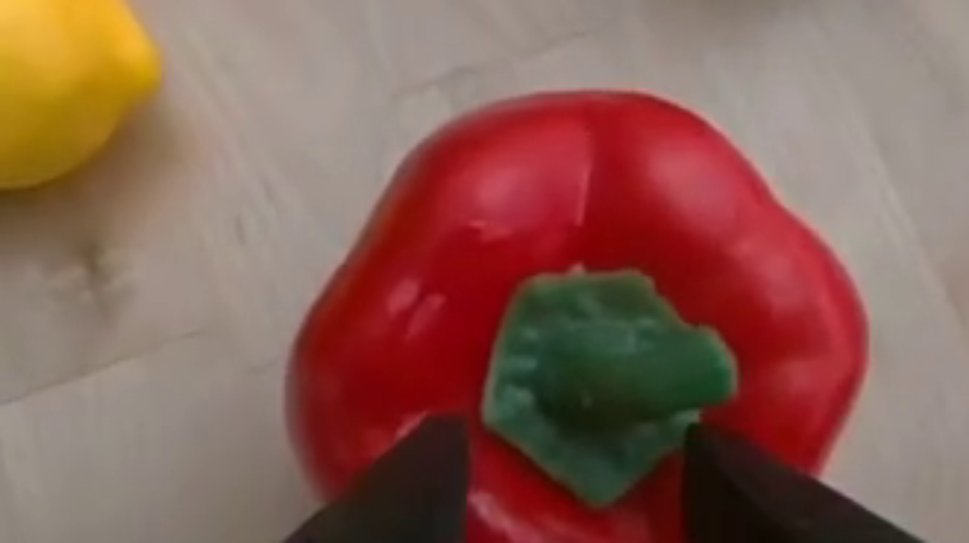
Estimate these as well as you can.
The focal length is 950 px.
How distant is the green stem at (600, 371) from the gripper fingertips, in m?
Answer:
roughly 0.010 meters
